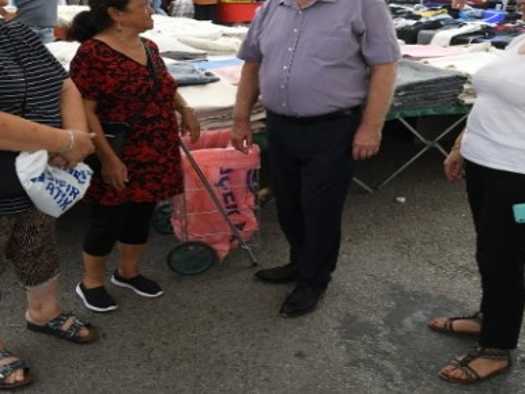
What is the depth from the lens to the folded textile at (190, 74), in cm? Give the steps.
Opposite edges: (175, 81), (218, 77)
Actual span parallel to the image plane ≈ 32.1 cm
Span in the image = √((218 − 175)² + (81 − 77)²) = 43 px
Focal length ≈ 590 px
Depth = focal length × actual span / span in the image = 590 × 32.1 / 43 = 440.4 cm
